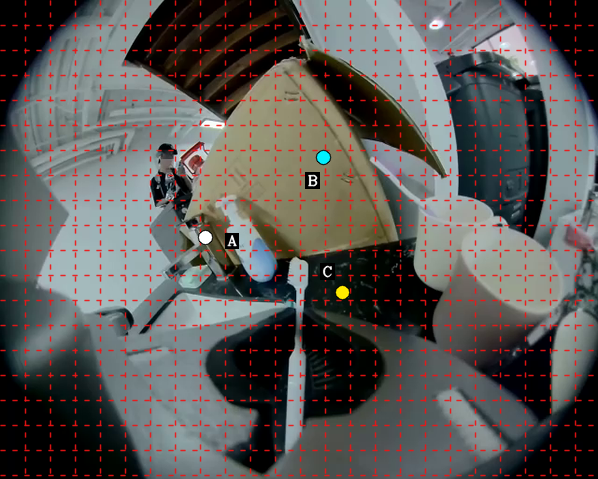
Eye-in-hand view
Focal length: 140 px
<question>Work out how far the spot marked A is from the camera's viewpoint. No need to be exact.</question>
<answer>0.29 metres</answer>
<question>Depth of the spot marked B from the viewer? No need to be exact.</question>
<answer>0.16 metres</answer>
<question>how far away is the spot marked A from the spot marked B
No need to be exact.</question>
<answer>0.29 metres</answer>
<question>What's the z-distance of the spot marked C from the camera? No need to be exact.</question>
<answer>0.19 metres</answer>
